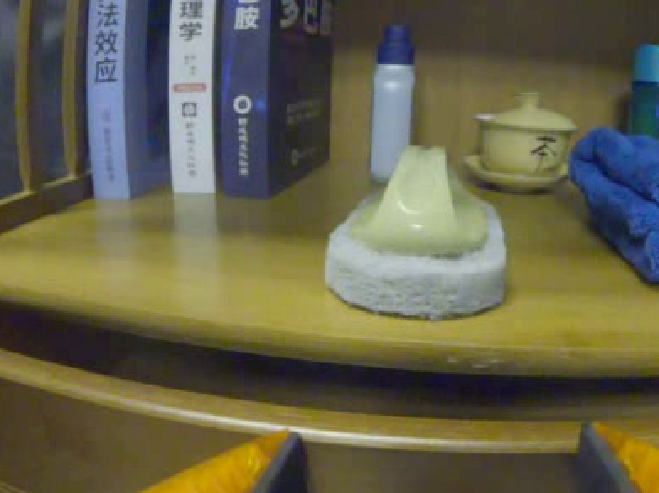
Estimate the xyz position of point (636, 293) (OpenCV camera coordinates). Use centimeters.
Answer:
(13.1, 2.5, 21.1)

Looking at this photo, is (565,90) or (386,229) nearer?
(386,229)

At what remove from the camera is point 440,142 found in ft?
1.63

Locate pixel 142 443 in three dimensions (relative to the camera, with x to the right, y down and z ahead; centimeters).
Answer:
(-6.1, 6.9, 15.5)

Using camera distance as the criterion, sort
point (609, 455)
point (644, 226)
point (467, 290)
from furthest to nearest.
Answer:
point (644, 226) → point (467, 290) → point (609, 455)

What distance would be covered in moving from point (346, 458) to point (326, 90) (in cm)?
41.0

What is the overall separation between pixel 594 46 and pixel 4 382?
0.52m

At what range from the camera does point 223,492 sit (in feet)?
0.37

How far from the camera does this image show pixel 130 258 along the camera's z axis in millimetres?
262

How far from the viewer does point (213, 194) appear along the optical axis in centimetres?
38.4

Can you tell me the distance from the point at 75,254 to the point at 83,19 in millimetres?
201

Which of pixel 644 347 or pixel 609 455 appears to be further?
pixel 644 347

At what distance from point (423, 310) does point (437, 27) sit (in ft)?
1.22

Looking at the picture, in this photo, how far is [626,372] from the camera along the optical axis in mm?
167

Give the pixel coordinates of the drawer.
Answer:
[433,446]

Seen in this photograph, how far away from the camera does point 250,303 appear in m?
0.21

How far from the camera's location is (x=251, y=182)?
375mm

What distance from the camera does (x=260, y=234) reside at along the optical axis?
29.9cm
